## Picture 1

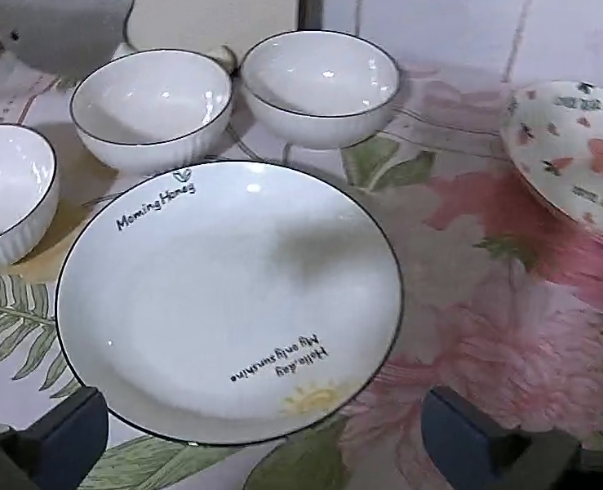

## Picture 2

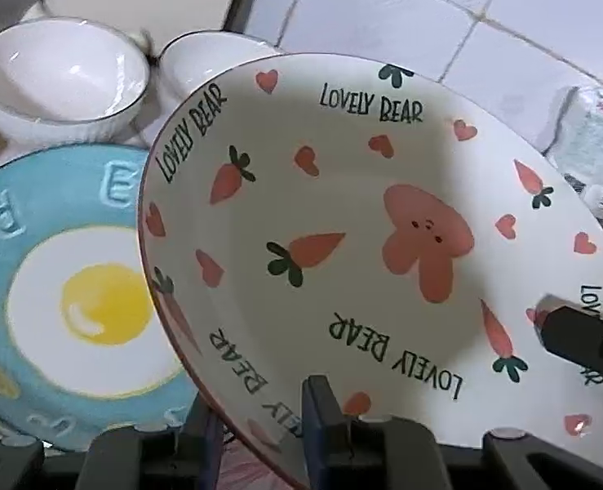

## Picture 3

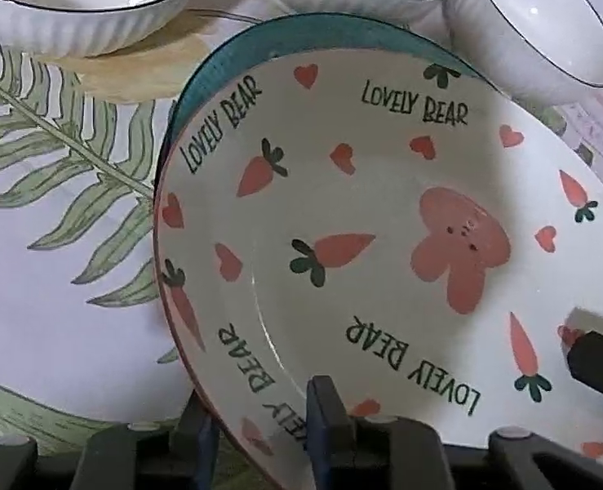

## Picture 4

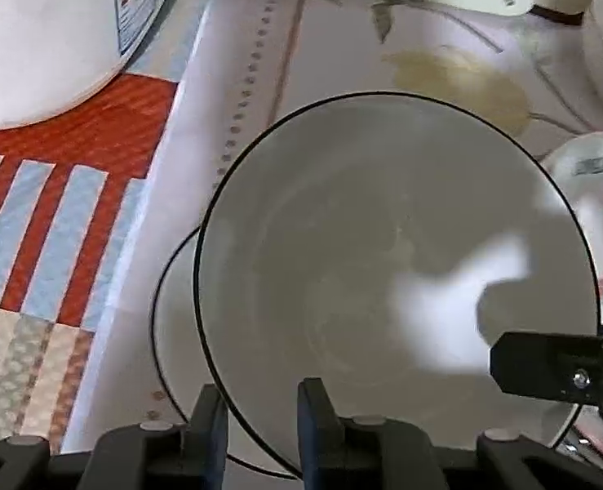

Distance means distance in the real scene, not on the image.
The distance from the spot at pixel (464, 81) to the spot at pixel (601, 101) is 11.2 cm.
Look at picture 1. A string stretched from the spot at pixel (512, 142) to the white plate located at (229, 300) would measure 25.8 cm.
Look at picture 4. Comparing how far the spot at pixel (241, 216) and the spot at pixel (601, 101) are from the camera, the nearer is the spot at pixel (241, 216).
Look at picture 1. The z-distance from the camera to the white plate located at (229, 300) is 37.8 cm.
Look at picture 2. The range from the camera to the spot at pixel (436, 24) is 50.5 cm.
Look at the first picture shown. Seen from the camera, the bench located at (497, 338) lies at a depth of 36.8 cm.
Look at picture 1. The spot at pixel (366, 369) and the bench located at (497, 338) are 9.3 cm apart.
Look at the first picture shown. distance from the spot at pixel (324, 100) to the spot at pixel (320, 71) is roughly 2.5 cm
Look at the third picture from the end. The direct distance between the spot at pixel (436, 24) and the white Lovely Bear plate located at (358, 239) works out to 36.2 cm.
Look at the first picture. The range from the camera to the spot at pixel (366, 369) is 33.8 cm.
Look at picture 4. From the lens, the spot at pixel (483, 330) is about 19.3 cm away.
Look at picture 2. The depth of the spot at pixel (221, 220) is 18.9 cm.
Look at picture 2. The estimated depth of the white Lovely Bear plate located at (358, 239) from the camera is 21.6 cm.
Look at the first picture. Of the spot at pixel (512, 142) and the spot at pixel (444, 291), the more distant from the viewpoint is the spot at pixel (512, 142).
